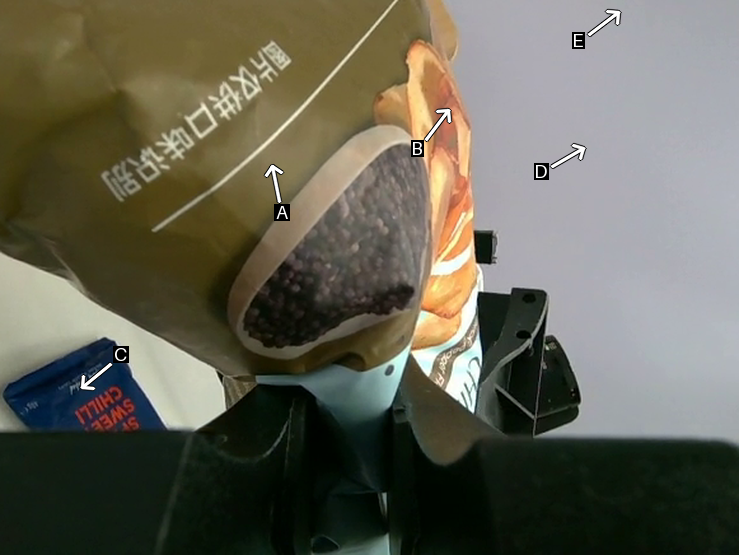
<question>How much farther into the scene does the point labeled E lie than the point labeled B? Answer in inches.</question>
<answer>24.3 in</answer>
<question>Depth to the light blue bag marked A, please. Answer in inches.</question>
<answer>2.9 in</answer>
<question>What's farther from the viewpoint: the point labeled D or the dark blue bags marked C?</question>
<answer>The point labeled D</answer>
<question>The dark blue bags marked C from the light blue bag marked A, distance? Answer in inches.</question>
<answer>17.2 in</answer>
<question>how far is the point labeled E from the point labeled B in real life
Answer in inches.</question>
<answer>31.2 in</answer>
